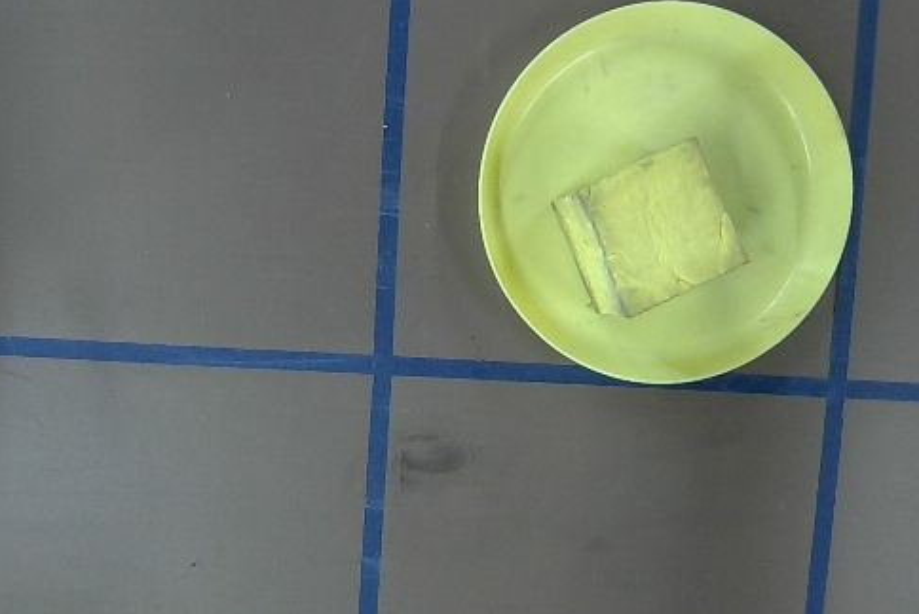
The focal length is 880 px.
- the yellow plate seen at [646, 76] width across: 18.6 centimetres
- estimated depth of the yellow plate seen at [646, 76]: 44.3 centimetres
